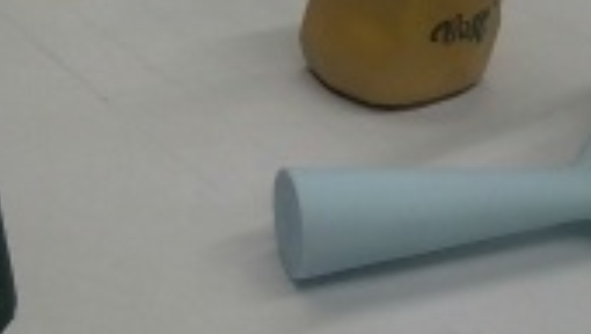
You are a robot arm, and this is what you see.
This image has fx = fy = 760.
The camera is separated from the point at 349,60 by 29.8 cm.
The point at 81,193 lies at a distance from the point at 154,88 of about 7.6 cm.
Going straight from the point at 387,67 to the point at 258,36 covers 8.9 cm.
Out of the point at 300,189 and the point at 387,67, closest to the camera is the point at 300,189.
Along the camera's viewing axis, the point at 258,36 is 36.1 cm out.
The distance between the camera and the point at 464,67 comes out to 30.7 cm.
The point at 300,189 lies at a distance from the point at 464,67 of about 13.8 cm.
The camera sees the point at 154,88 at a depth of 30.6 cm.
